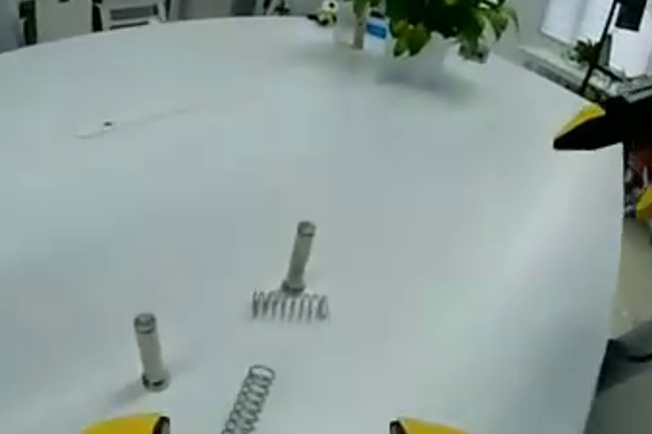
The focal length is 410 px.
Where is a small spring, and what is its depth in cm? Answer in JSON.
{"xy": [272, 303], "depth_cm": 28.0}
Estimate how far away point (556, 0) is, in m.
3.672
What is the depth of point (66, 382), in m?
0.206
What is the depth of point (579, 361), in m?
0.269
